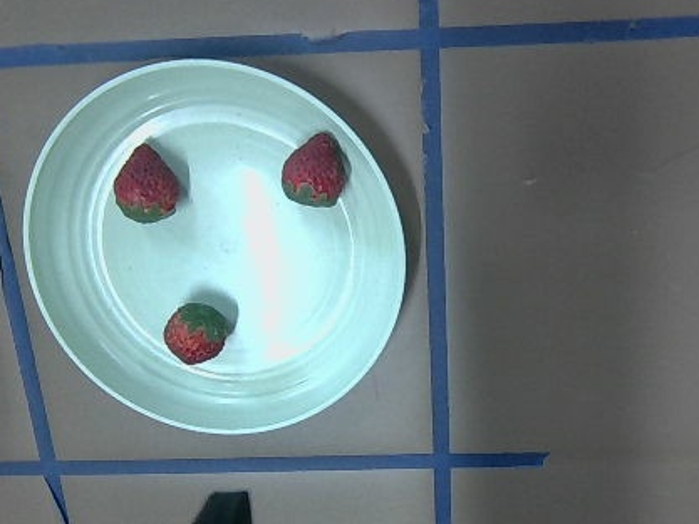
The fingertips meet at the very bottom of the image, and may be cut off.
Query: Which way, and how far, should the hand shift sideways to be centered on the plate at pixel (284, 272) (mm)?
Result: left 95 mm
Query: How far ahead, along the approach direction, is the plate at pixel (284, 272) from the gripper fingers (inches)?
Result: 10.6 in
